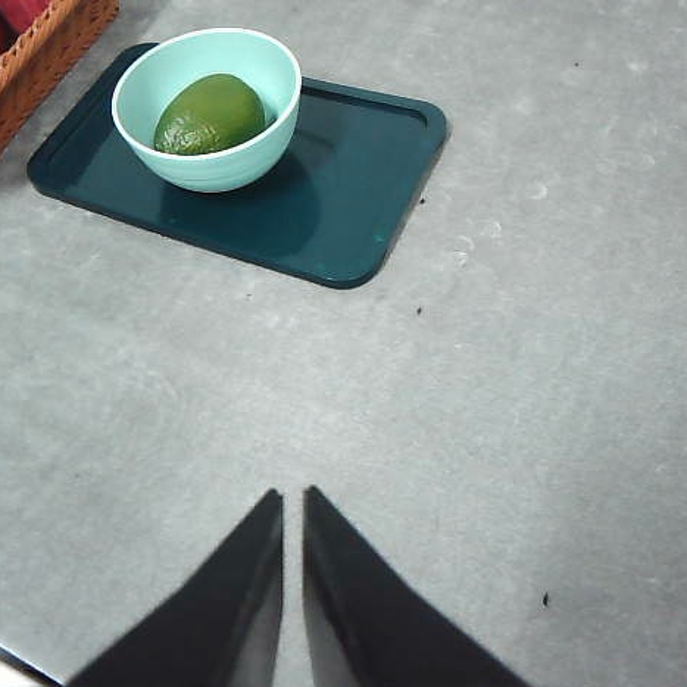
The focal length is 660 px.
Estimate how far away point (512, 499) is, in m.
0.326
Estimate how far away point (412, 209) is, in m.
0.427
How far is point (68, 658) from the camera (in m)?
0.311
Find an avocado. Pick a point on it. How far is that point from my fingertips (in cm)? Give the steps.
Where the fingertips would meet: at (294, 510), depth ≈ 12.3 cm
Avocado: at (208, 116), depth ≈ 41.5 cm
Ahead = object depth - fingertip depth = 41.5 - 12.3 = 29.2 cm
Right of the fingertips ≈ -5.2 cm
Down from the fingertips ≈ -17.6 cm
Total distance = √(ahead² + right² + down²) = √(29.2² + (-5.2)² + (-17.6)²) = 34.5 cm
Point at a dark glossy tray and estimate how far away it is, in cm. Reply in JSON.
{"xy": [374, 193], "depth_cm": 43.2}
